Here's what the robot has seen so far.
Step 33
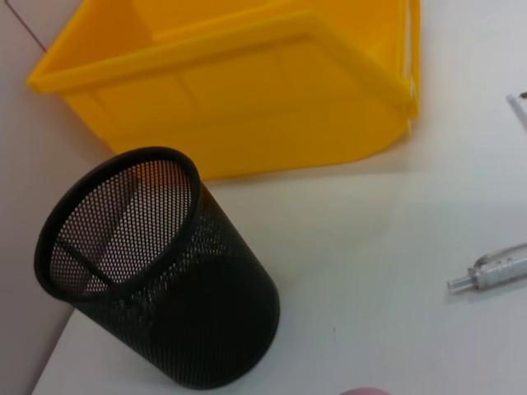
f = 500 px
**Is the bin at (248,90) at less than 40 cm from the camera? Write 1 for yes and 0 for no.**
1

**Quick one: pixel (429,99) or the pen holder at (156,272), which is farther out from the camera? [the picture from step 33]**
Pixel (429,99)

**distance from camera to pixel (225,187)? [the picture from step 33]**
Around 36.5 cm

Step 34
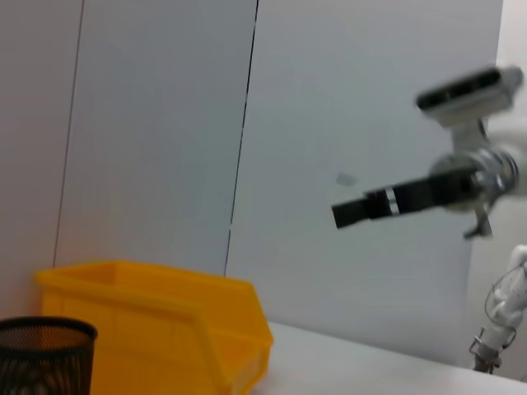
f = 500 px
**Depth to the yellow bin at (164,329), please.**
Around 46.4 cm

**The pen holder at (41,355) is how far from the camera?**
Around 34.7 cm

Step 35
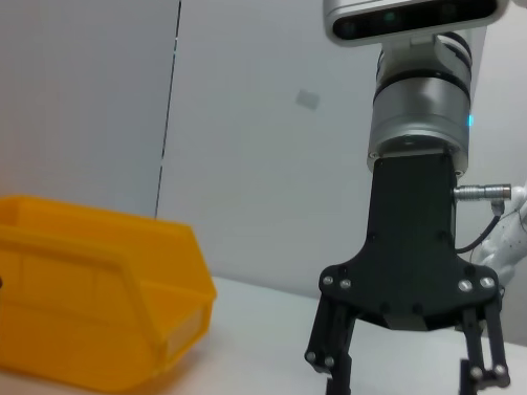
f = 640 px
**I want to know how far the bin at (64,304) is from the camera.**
Around 48.2 cm

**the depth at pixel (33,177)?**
Around 65.6 cm

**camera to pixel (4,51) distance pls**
Around 58.7 cm

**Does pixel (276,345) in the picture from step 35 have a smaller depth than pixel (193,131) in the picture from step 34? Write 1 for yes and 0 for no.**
1

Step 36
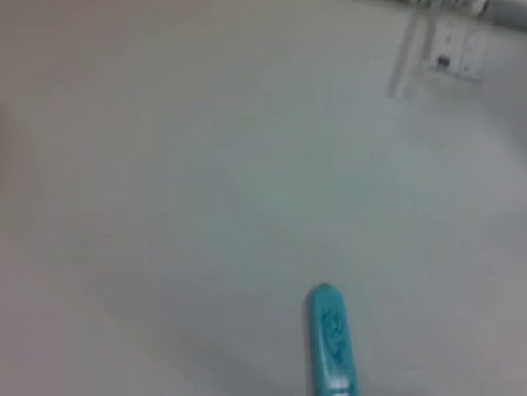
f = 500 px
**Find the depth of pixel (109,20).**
Around 23.4 cm

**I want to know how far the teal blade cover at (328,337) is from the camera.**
Around 21.1 cm

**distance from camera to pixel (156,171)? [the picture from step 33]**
Around 25.4 cm

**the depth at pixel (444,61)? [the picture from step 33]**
Around 36.1 cm

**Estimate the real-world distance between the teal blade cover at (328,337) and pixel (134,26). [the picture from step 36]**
Around 16.5 cm

